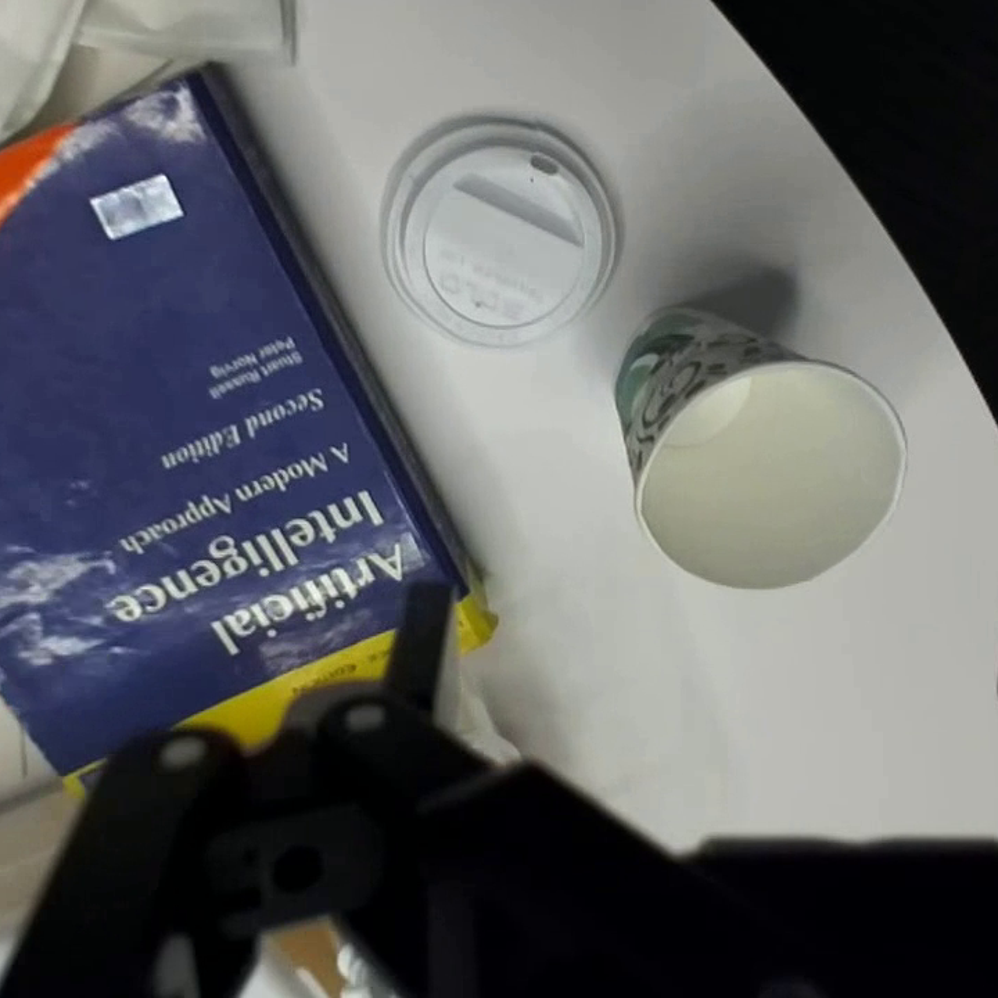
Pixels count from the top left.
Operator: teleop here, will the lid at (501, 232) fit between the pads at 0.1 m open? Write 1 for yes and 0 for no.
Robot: 1
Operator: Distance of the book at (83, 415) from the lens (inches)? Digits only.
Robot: 13.8
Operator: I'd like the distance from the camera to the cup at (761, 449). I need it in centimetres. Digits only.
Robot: 35.6
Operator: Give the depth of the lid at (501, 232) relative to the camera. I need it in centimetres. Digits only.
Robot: 36.7
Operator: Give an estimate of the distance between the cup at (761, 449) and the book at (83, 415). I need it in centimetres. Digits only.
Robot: 23.5
